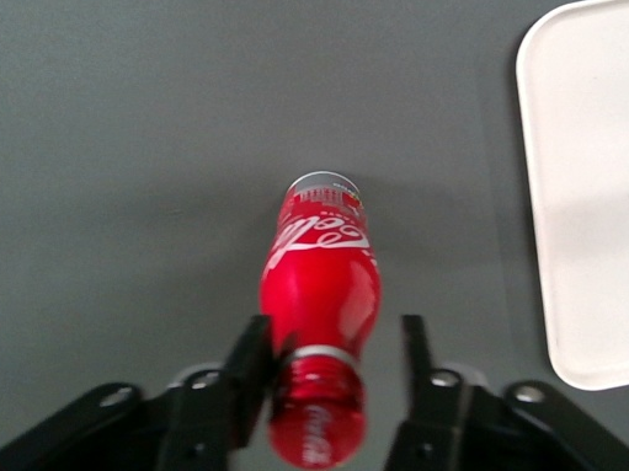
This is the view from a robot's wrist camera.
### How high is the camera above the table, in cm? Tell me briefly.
It's 29.0 centimetres up.

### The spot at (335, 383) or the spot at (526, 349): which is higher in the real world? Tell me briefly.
The spot at (335, 383) is higher.

